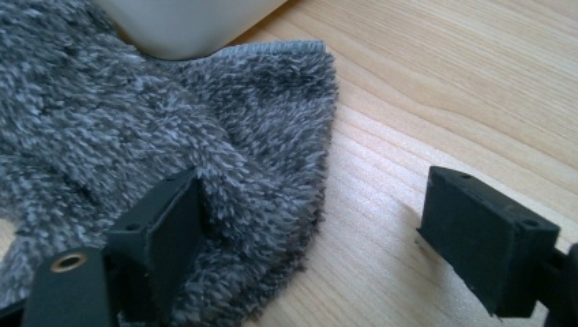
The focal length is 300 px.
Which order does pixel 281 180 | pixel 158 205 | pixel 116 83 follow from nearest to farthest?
pixel 158 205, pixel 281 180, pixel 116 83

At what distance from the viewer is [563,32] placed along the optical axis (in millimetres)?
152

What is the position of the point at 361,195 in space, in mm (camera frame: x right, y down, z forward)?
(29, 13, 119)

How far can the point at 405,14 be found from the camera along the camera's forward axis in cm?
16.5

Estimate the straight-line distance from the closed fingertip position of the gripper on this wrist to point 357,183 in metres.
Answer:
0.022

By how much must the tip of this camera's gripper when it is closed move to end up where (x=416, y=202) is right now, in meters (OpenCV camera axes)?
(0.042, 0.009, 0.005)

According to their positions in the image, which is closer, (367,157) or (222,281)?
(222,281)

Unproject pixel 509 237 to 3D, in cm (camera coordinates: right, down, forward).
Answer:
(4.6, 1.5, 6.1)

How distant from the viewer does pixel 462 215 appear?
74mm

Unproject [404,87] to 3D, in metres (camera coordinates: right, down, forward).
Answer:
(0.055, -0.036, 0.141)

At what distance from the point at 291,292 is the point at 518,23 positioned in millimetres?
179

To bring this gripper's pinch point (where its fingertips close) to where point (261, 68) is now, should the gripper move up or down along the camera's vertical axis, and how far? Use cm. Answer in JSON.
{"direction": "up", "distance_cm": 4.3}

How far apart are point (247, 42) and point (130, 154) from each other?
0.096 meters

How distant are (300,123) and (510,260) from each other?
7.0 cm

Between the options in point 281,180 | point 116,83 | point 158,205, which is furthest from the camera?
point 116,83

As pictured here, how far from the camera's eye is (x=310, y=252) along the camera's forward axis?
0.364 feet

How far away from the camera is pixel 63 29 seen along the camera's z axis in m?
0.119

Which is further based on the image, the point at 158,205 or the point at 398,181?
the point at 398,181

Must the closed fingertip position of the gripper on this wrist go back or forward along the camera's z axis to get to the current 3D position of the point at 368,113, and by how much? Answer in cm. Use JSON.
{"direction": "forward", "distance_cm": 2.3}

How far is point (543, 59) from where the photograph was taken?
0.145 meters

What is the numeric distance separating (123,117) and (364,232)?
10.2 centimetres

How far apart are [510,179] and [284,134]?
94 mm

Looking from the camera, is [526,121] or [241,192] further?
[526,121]

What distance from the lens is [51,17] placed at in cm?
11.7

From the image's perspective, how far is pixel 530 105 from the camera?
0.436 feet

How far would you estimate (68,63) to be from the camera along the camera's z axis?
0.116m

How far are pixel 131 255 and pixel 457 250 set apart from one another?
3.06 inches
